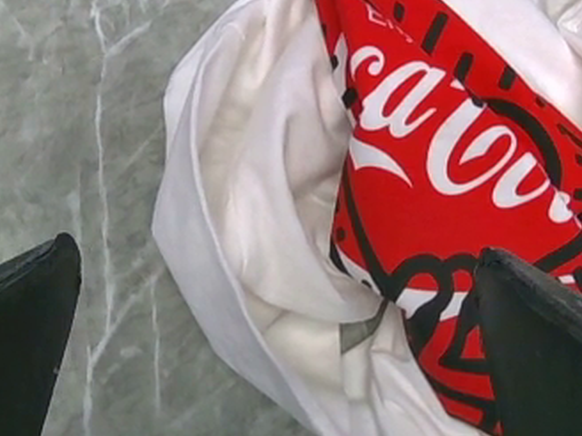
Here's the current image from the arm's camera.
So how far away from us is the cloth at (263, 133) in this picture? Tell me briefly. 297 millimetres from the camera.
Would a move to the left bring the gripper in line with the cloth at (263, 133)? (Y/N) Y
